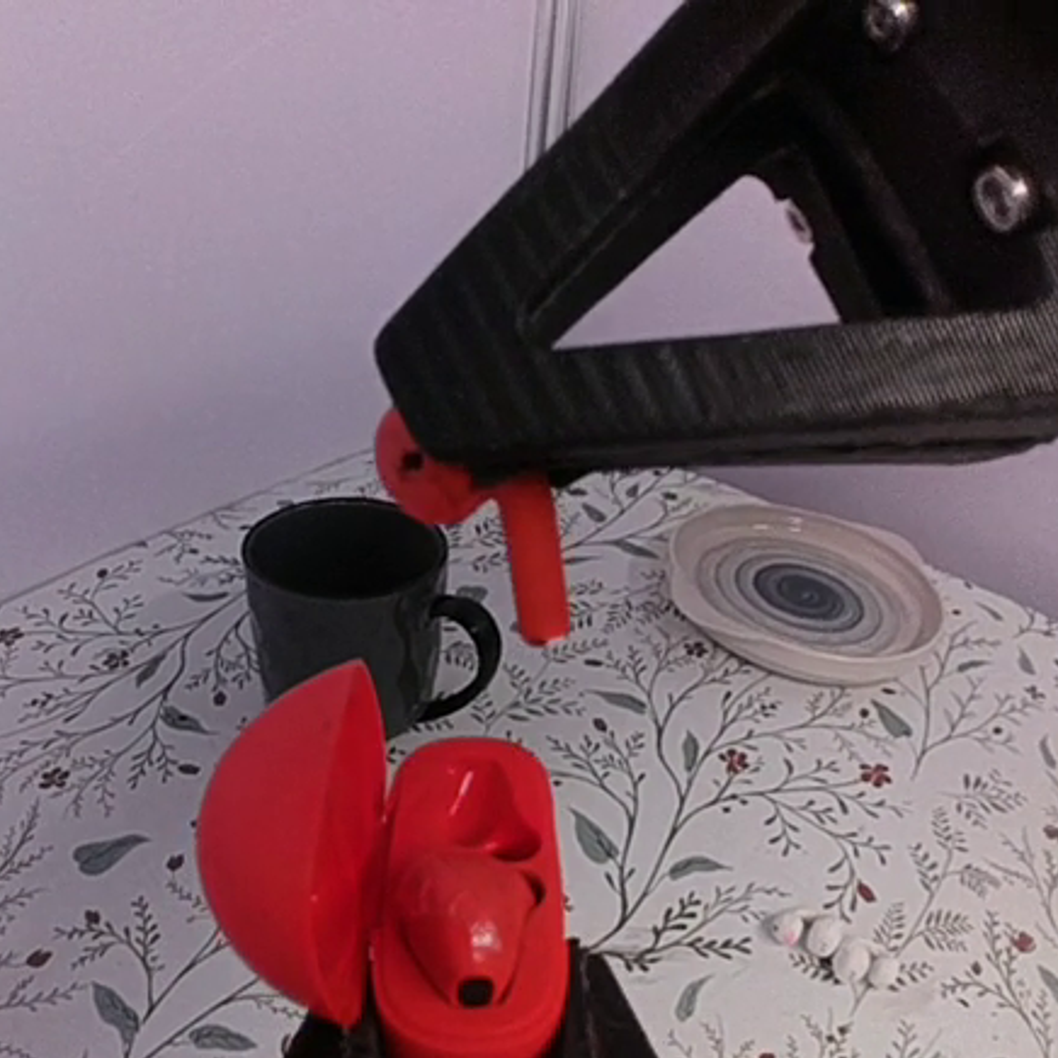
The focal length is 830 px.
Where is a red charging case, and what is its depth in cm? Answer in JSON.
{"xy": [421, 886], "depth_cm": 7.9}
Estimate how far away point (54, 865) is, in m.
0.297
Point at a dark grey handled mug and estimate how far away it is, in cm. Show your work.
Position in the image: (345, 547)
Opposite edges: (353, 499), (393, 733)
Size in the image = √((393 − 353)² + (733 − 499)²) = 237 px
True size ≈ 11.2 cm
Distance = focal length × true size ÷ size in the image = 830 × 11.2 ÷ 237 = 39.2 cm
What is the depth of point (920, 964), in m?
0.274
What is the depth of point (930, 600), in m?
0.480
